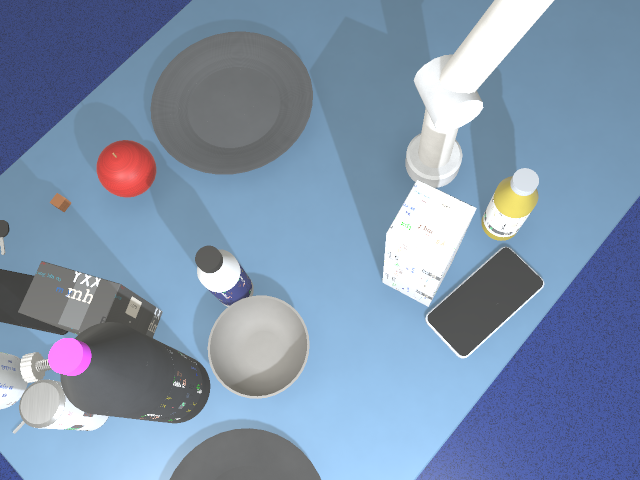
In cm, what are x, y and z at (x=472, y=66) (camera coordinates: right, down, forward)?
(16.1, -18.3, 62.8)

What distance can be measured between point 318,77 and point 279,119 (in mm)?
96

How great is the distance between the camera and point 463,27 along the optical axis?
0.94 m

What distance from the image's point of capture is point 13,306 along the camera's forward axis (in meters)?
0.84

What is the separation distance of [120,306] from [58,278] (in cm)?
7.8

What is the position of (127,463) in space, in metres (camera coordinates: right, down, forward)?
(-0.248, 0.287, 0.767)

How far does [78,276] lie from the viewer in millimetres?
694

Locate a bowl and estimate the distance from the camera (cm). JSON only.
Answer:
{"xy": [258, 347], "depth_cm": 79.8}

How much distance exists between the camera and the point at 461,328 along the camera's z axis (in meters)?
0.78

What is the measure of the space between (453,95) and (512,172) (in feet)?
0.80

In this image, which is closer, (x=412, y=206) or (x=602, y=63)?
(x=412, y=206)

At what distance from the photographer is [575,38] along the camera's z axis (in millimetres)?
920

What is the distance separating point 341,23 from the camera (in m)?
0.96

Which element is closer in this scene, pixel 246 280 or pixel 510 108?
pixel 246 280

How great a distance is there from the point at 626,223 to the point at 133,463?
1253mm

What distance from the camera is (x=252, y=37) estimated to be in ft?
3.09

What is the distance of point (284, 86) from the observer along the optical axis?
3.030ft

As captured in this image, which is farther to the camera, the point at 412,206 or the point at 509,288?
the point at 509,288

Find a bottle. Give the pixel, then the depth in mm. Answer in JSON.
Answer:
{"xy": [222, 275], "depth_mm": 708}
